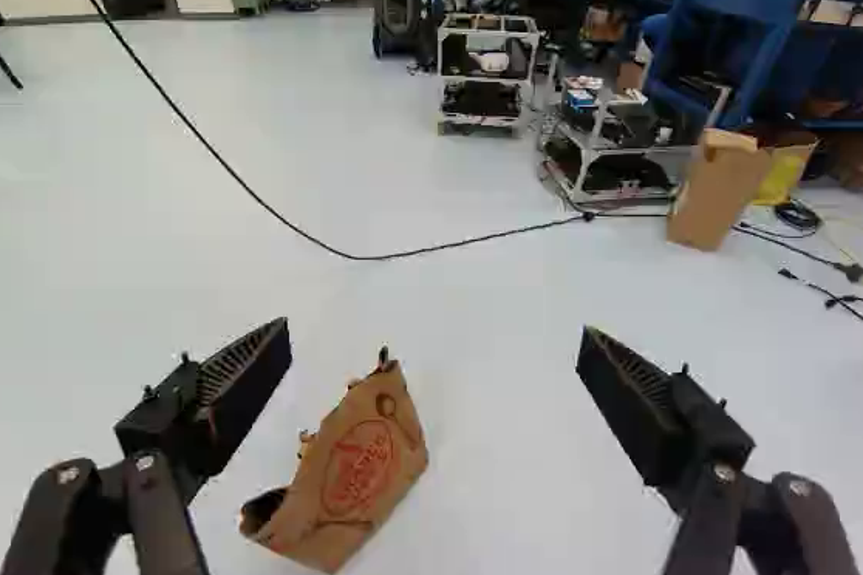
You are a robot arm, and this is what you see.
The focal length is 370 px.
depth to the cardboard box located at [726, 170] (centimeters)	147.6
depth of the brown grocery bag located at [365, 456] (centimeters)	76.0
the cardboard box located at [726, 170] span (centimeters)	49.2
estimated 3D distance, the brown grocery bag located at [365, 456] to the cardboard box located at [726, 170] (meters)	1.684
